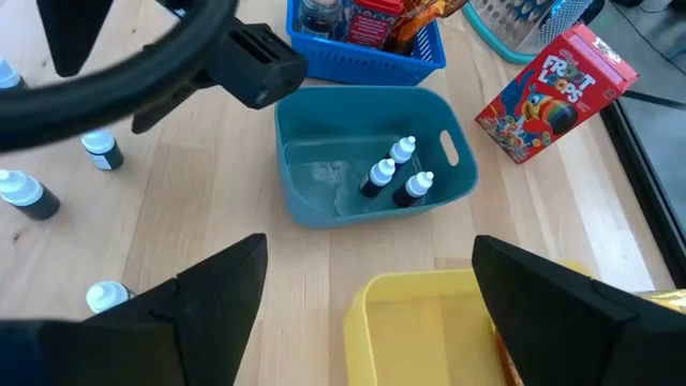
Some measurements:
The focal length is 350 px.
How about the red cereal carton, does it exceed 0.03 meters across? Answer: yep
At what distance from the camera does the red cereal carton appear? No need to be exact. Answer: Roughly 0.31 meters from the viewpoint.
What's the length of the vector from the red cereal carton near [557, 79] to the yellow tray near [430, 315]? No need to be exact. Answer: 0.24 meters or so.
